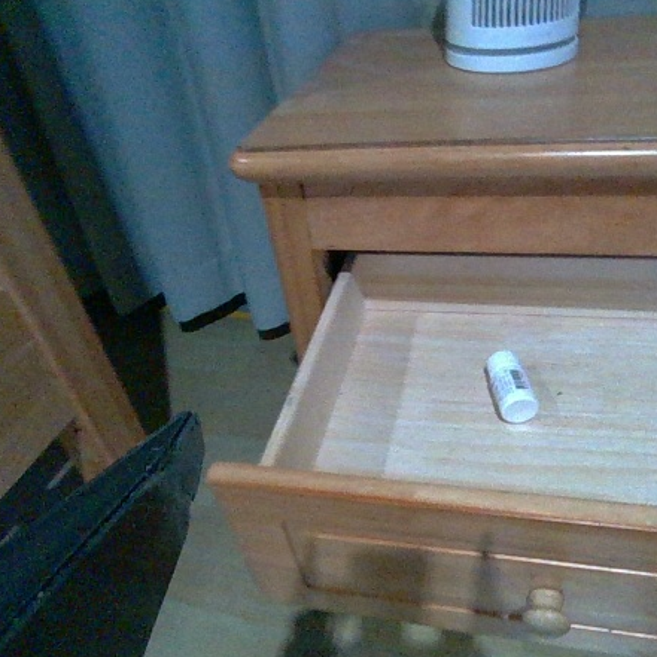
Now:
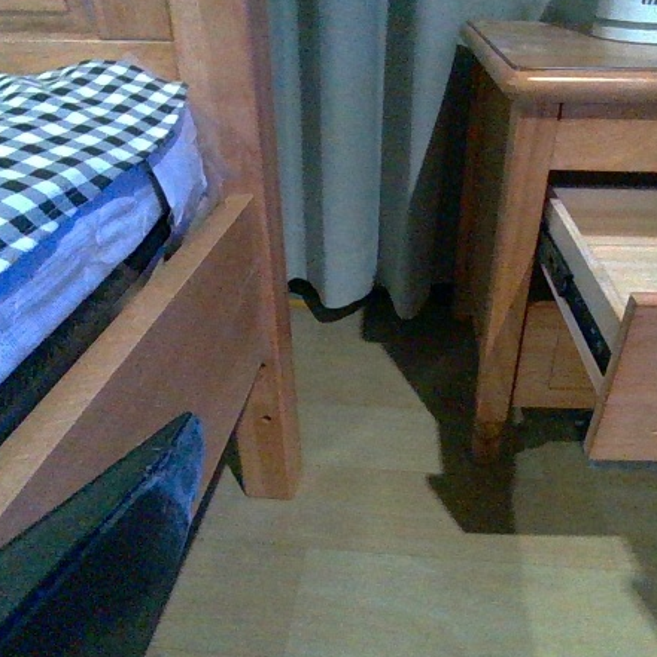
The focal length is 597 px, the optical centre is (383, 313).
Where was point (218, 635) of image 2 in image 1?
out of view
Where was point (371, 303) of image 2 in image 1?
hidden
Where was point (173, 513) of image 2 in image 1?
on the gripper
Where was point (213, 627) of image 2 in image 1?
out of view
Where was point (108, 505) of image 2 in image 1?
on the gripper
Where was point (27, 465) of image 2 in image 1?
out of view
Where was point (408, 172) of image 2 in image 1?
hidden
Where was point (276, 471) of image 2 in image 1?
hidden
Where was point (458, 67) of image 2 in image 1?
hidden
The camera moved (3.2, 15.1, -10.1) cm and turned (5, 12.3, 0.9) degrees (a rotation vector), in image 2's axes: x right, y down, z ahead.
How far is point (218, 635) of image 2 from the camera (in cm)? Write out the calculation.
Match in image 1: out of view, so can't triangulate
Depth by eye ≈ 58.7 cm
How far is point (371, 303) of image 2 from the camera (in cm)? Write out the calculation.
Match in image 1: hidden, so can't triangulate
Depth by eye ≈ 115.1 cm
